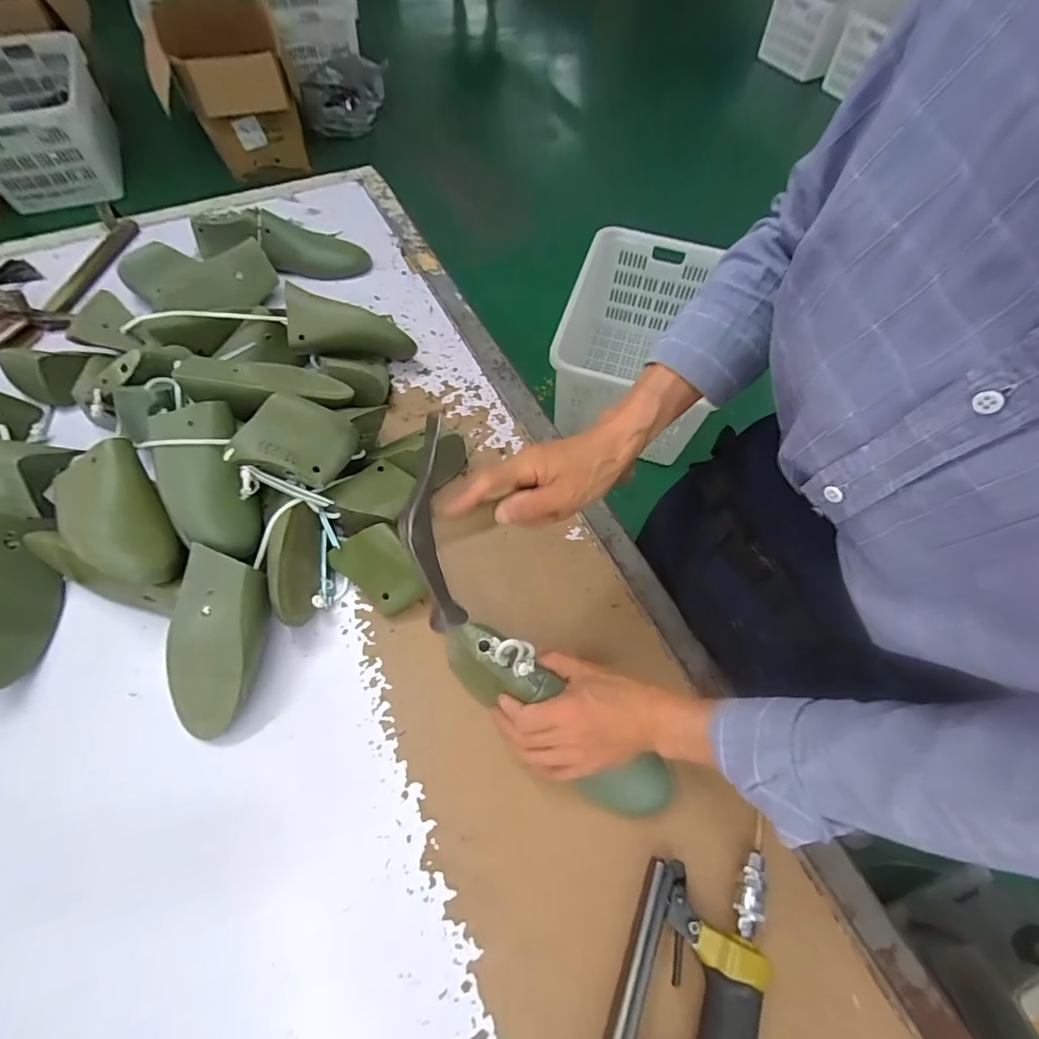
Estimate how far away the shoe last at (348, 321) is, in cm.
63.4
